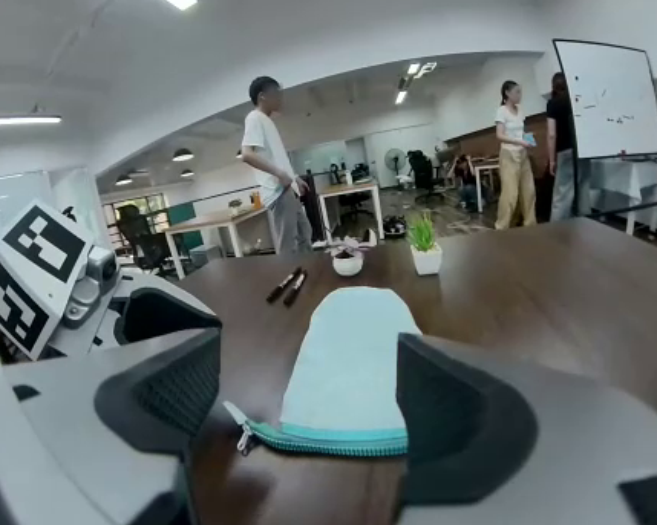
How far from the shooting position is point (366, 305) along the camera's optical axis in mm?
275

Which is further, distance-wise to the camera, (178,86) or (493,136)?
(493,136)

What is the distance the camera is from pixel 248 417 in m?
0.218

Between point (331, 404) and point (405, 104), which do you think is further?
point (405, 104)

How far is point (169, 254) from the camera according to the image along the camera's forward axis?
8.136ft

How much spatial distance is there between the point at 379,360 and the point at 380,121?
17.898ft

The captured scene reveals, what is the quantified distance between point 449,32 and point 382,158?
3183 millimetres

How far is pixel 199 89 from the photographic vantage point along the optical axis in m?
2.335

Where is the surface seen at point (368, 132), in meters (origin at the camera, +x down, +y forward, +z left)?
(-2.891, 4.656, -0.949)

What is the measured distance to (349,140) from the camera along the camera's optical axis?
4.797 m

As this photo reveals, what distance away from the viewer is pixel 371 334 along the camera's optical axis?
26.3 centimetres

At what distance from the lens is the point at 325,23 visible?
1.841 meters

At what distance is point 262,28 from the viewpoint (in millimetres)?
1914

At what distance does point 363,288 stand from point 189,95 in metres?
3.737

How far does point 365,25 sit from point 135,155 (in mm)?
4160

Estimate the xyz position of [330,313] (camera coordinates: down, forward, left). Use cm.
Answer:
(6.2, 28.7, -0.2)

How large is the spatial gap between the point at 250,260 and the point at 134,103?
432.4 centimetres

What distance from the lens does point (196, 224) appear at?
6.912 ft

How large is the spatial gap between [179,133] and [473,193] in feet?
15.427

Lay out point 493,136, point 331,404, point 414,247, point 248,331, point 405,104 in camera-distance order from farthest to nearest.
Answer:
point 405,104 → point 493,136 → point 414,247 → point 248,331 → point 331,404

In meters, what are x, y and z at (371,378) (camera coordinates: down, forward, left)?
(0.118, 0.228, -0.044)

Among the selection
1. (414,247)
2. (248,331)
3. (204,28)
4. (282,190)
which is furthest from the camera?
(204,28)

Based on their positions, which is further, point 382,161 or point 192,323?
point 382,161
